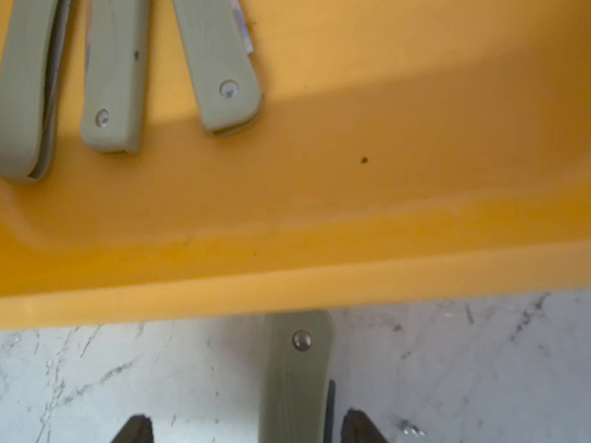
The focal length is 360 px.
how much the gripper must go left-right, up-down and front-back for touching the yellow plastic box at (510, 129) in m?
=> Right by 0.079 m, up by 0.064 m and forward by 0.048 m
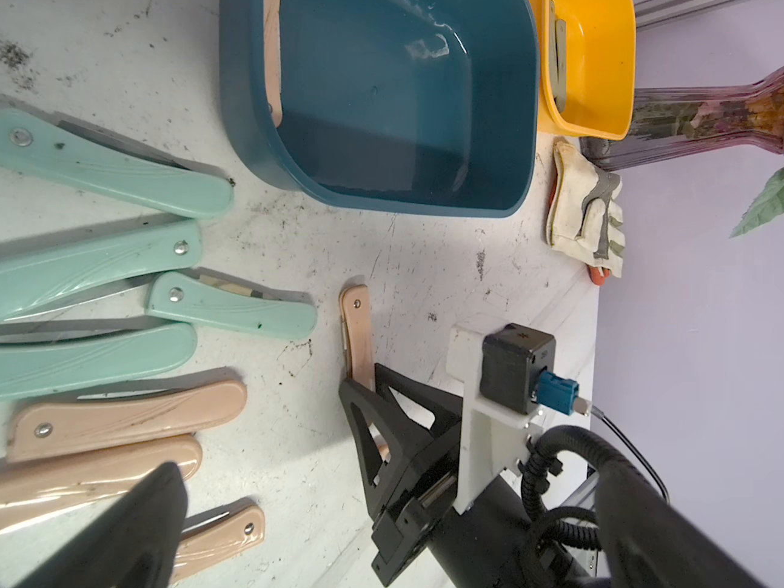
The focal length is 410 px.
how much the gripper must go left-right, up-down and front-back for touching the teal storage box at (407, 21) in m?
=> Right by 0.009 m, up by 0.096 m and forward by 0.293 m
